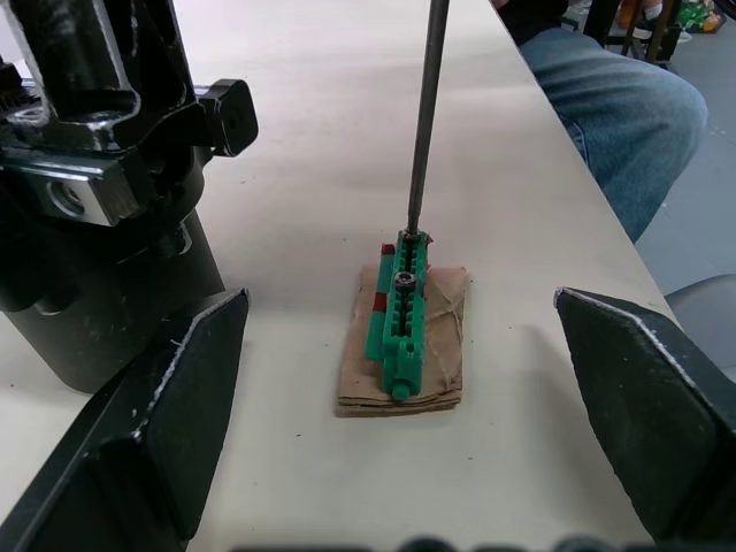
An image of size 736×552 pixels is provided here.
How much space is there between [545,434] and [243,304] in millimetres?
69

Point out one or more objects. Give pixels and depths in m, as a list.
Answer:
- small green-topped tan block (401, 334): 0.100 m

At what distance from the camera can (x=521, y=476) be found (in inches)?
3.34

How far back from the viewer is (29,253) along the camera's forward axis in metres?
0.072

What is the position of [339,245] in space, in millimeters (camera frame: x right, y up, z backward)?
(-9, 8, -139)

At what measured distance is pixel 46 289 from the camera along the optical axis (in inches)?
2.96

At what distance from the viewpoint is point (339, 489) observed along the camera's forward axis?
0.277ft

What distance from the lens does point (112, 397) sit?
0.062 meters

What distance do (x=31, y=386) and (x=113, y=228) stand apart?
0.191ft

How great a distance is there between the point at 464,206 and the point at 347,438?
0.295 ft

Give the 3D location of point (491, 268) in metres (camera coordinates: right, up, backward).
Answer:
(0.035, 0.001, -0.128)

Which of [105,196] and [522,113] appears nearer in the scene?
[105,196]

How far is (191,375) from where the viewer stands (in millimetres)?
70

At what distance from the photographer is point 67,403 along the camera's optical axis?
0.339 ft

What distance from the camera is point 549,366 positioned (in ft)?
0.337

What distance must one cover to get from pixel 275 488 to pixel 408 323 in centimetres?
4.2

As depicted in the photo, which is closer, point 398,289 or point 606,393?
point 606,393
